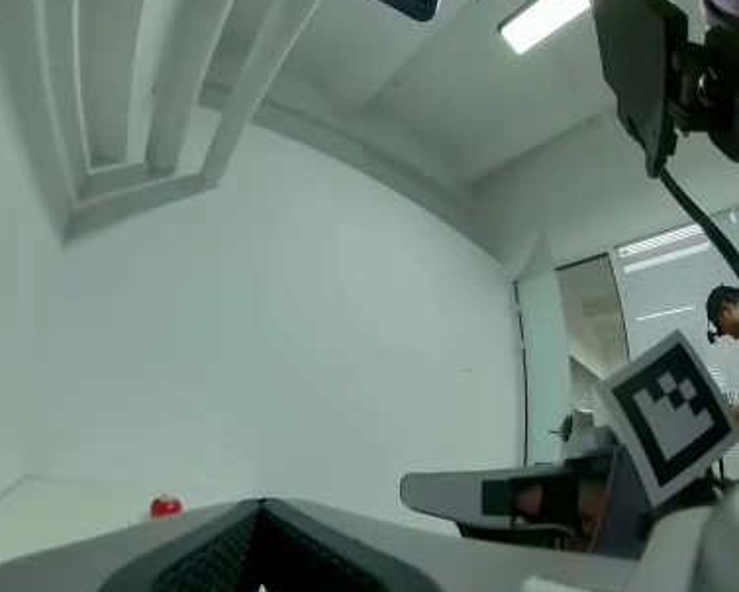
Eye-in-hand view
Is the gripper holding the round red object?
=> No, the round red object is resting on a pale surface away from the gripper.
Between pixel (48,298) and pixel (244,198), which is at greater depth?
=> Pixel (244,198)
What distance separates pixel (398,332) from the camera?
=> 5.4 ft
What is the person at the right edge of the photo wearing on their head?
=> The person is wearing a dark cap.
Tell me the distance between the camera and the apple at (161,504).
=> 1.5 ft
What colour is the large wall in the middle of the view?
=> White
